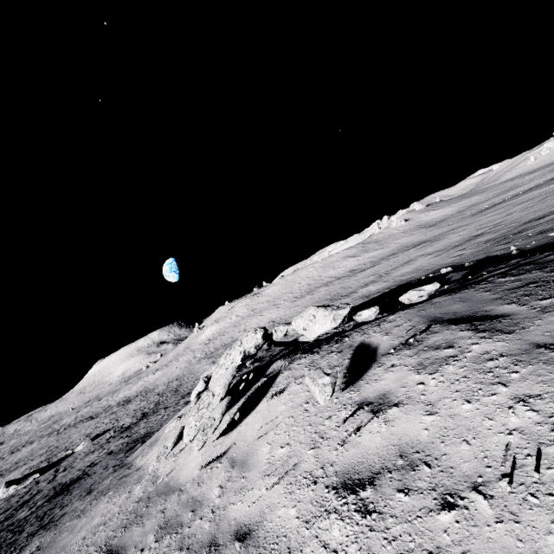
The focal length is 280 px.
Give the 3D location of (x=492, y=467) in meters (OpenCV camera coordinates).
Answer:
(1.63, 1.44, 2.10)

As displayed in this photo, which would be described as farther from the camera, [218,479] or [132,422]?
[132,422]

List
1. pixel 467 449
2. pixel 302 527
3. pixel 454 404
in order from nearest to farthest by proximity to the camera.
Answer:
1. pixel 467 449
2. pixel 302 527
3. pixel 454 404

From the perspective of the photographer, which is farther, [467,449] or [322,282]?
[322,282]

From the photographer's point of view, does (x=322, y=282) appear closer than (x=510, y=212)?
No

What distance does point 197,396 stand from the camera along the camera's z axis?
31.0 ft

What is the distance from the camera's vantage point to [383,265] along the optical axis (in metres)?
48.1

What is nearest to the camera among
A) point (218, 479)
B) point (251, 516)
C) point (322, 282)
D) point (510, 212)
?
point (251, 516)

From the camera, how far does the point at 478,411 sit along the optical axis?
2.58 metres

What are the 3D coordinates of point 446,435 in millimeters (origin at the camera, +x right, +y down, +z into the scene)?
(1562, 1466, 2557)

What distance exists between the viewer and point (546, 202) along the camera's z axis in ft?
110

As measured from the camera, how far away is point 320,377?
13.1 ft

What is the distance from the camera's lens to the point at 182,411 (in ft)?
30.9

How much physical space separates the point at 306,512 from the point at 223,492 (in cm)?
164

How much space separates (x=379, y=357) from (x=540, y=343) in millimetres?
2045

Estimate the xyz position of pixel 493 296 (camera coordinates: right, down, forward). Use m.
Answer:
(3.57, 0.32, 4.55)

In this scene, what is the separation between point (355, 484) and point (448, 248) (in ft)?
132

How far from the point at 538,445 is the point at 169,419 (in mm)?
19215

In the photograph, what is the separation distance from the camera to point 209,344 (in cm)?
6719

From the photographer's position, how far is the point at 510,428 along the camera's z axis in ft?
7.43

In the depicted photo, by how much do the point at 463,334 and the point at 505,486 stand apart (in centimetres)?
226

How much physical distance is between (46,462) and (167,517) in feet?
151

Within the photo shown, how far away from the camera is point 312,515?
266 centimetres
